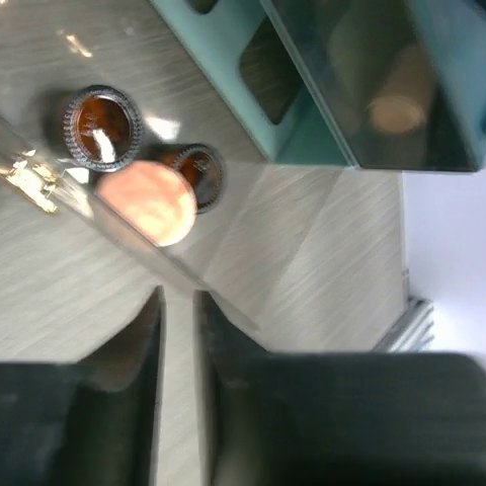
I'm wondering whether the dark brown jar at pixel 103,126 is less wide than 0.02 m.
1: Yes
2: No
2

